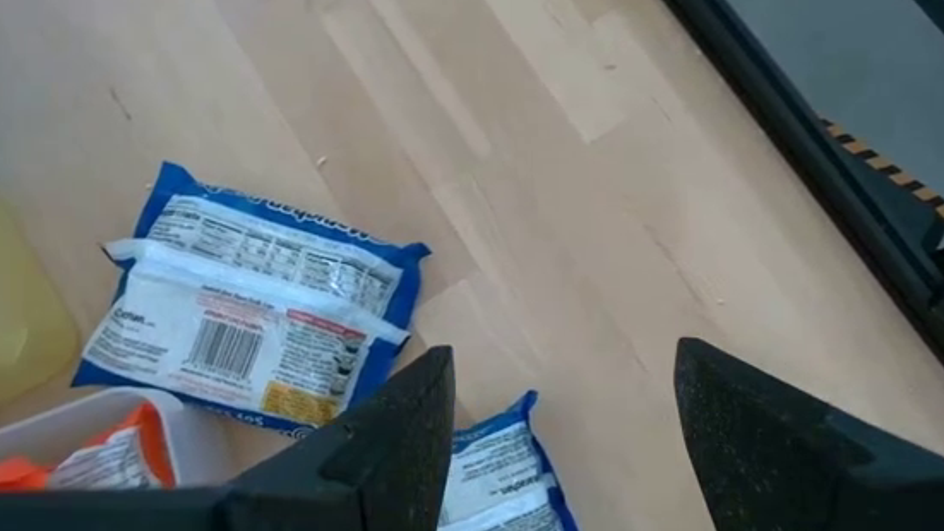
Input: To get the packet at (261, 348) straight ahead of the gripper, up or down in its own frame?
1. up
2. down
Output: 2. down
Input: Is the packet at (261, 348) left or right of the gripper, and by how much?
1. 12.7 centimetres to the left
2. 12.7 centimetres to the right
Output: 1. 12.7 centimetres to the left
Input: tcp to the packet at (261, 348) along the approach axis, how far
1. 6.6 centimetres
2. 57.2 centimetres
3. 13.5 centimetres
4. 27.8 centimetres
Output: 3. 13.5 centimetres
